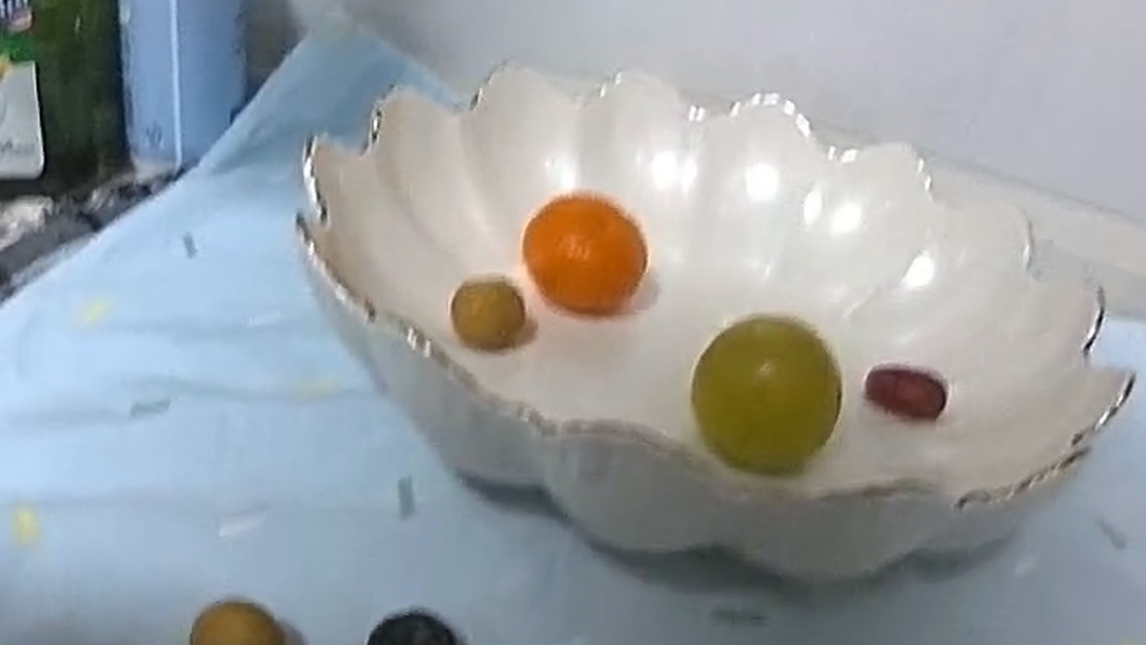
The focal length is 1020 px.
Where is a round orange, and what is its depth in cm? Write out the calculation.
Position in the image: (586, 252)
Edge pixels: (539, 209), (629, 299)
Size in pixels = sqrt((629 - 539)^2 + (299 - 209)^2) = 127 px
Actual size ≈ 4.8 cm
Distance = focal length * actual size / size in pixels = 1020 * 4.8 / 127 = 38.6 cm
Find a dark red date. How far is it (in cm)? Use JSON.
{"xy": [907, 392], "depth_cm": 34.2}
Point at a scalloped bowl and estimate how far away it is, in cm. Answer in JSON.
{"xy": [759, 220], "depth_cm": 42.2}
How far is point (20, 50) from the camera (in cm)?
40.6
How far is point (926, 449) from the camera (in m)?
0.33
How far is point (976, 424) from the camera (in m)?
0.32
